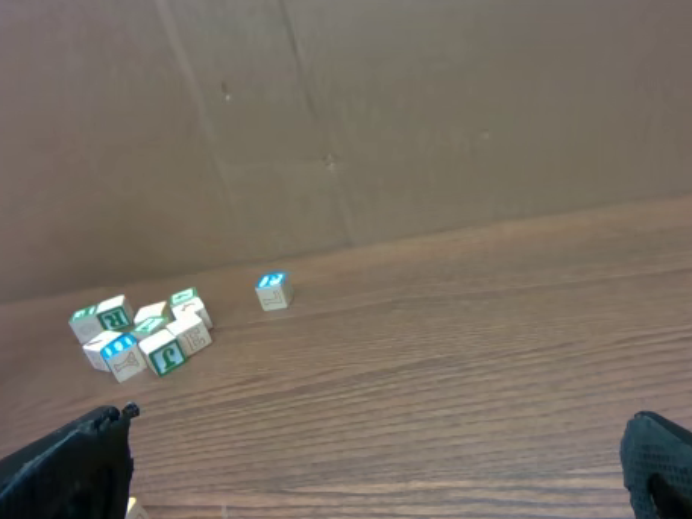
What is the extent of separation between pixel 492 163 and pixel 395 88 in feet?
0.471

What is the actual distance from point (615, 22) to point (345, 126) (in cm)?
31.1

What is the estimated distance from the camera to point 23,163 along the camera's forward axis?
722mm

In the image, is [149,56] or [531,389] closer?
[531,389]

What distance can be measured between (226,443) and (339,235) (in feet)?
1.100

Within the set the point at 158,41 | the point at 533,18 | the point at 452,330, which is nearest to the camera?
the point at 452,330

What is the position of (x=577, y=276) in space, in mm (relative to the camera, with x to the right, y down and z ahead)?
(221, 17, 452)

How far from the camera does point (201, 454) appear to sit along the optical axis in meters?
0.382

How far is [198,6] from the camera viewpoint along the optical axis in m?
0.565

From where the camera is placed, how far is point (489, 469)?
29.6 centimetres

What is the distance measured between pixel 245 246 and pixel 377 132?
0.249 metres

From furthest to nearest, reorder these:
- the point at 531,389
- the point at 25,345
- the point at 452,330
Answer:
the point at 25,345, the point at 452,330, the point at 531,389

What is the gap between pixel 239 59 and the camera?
583 millimetres

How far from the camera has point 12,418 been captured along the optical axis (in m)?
0.505

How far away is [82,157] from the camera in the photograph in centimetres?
69.5

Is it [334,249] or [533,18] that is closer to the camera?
[533,18]

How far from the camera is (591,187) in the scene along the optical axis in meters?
0.560

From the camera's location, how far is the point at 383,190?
0.618 m

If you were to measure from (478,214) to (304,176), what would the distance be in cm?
22.6

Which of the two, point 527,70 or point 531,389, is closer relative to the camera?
point 531,389

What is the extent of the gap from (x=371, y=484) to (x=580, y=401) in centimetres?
15.0

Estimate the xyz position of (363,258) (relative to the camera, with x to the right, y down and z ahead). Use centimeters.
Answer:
(2.3, -0.1, 61.8)

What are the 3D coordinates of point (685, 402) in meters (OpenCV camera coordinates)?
(0.216, 0.091, 0.295)
